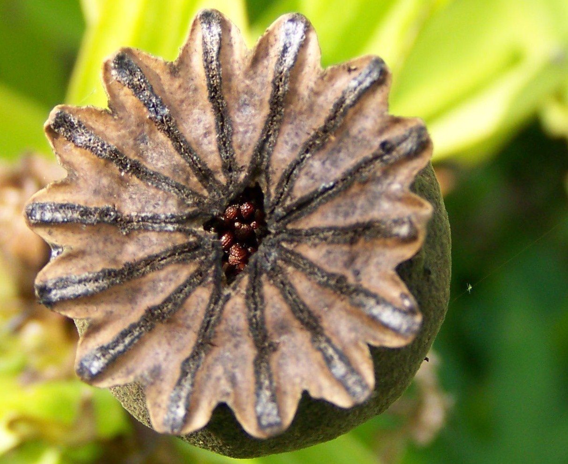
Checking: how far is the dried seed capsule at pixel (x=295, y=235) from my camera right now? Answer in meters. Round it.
0.09 m
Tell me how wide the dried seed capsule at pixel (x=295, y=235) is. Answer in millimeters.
29 mm
